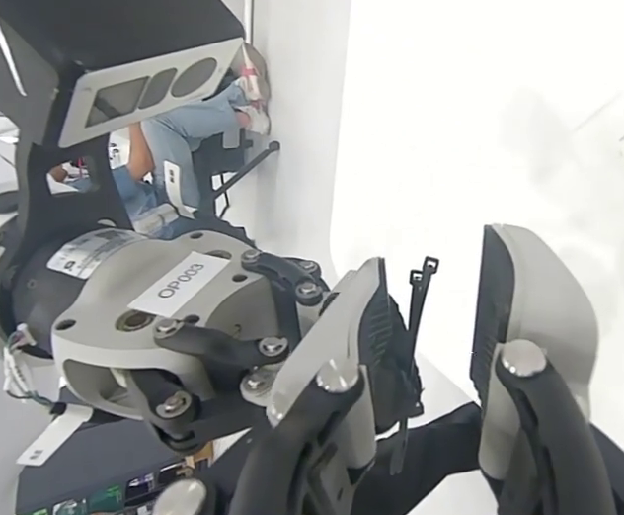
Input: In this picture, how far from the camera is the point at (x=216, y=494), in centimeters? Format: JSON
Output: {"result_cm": 7.6}
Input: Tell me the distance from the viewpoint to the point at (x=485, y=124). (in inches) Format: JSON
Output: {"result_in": 11.5}
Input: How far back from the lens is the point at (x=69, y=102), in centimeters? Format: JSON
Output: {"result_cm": 15.3}
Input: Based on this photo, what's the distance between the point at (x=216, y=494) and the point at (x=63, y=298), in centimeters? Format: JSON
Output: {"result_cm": 14.2}
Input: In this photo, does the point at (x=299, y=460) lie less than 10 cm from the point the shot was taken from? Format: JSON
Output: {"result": true}
